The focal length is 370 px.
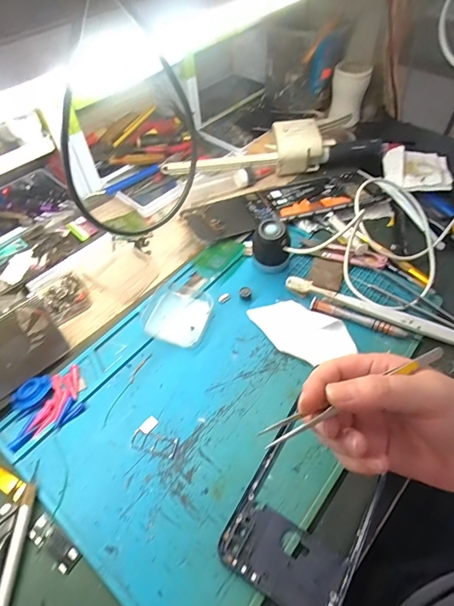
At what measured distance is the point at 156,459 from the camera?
0.305 metres

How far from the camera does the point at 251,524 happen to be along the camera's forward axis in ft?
0.891

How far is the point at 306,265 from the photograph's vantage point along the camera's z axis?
1.394 feet

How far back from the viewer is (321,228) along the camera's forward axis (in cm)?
46.4

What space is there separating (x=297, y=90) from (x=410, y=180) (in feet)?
0.830

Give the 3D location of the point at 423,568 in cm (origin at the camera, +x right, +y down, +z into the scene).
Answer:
(22.9, 31.0, 43.6)

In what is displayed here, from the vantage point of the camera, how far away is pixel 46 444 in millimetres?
314

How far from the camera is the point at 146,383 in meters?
0.347

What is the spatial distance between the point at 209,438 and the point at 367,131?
53.6cm

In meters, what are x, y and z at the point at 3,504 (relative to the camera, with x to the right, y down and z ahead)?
(-0.171, 0.154, 0.286)

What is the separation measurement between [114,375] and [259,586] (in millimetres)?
204

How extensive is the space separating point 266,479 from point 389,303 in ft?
0.703

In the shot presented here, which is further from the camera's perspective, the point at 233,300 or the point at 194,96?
the point at 194,96

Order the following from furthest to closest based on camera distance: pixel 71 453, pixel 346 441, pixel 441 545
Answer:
pixel 441 545 > pixel 71 453 > pixel 346 441

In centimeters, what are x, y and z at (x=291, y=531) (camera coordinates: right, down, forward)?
(4.6, 16.5, 26.8)

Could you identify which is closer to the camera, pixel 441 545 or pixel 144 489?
pixel 144 489

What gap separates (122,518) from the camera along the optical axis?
0.280 metres

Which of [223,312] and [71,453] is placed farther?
[223,312]

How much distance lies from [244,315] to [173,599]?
23.7cm

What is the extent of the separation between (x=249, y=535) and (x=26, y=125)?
1.572ft

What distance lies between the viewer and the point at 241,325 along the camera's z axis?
38.0 cm

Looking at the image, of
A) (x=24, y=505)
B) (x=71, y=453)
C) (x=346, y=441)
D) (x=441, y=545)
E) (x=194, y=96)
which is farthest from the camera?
(x=194, y=96)

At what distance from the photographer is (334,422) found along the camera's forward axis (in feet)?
0.747
